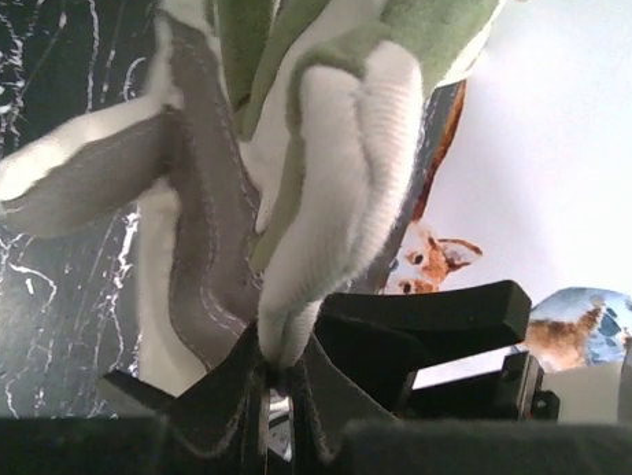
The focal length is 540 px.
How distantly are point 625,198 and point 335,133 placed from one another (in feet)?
2.27

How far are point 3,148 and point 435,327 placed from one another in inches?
9.09

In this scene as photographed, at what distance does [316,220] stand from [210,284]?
0.08m

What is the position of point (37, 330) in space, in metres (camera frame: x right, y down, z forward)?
(-0.174, 0.058, 0.323)

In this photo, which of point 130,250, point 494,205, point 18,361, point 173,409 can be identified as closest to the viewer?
point 173,409

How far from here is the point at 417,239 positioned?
821 mm

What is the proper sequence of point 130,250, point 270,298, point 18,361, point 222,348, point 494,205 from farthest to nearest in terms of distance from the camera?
point 494,205 > point 130,250 > point 18,361 > point 222,348 > point 270,298

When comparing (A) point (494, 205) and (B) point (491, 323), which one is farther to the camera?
(A) point (494, 205)

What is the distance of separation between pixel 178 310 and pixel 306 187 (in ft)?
0.28

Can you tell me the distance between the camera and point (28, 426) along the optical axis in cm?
3.2

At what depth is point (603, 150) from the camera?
0.69 metres

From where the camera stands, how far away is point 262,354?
0.11m

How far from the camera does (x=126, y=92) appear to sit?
0.31 metres

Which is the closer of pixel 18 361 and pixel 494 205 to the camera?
pixel 18 361

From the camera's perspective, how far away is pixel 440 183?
0.80 meters

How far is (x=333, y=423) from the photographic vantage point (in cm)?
7.6

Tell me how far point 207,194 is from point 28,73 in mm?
166

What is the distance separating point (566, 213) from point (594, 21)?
23.9 cm

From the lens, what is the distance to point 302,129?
10.5 cm

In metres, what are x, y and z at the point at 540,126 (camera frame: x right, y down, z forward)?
(0.295, -0.145, 0.731)

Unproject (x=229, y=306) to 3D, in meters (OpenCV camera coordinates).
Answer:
(-0.027, 0.022, 0.168)

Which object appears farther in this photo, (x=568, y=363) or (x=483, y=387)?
(x=568, y=363)

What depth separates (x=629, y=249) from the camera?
0.68m
